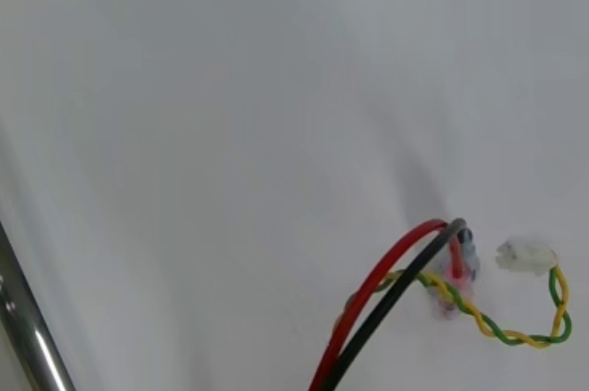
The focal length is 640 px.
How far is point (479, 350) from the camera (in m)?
0.150
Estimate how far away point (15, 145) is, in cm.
14.4
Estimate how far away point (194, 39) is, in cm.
13.4
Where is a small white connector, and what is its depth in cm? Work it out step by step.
Position in the image: (515, 252)
Endpoints: (498, 251), (557, 260)
Size in pixels = √((557 - 498)² + (260 - 251)²) = 60 px
Real size ≈ 1.3 cm
Depth = focal length · real size / size in pixels = 640 · 1.3 / 60 = 13.9 cm
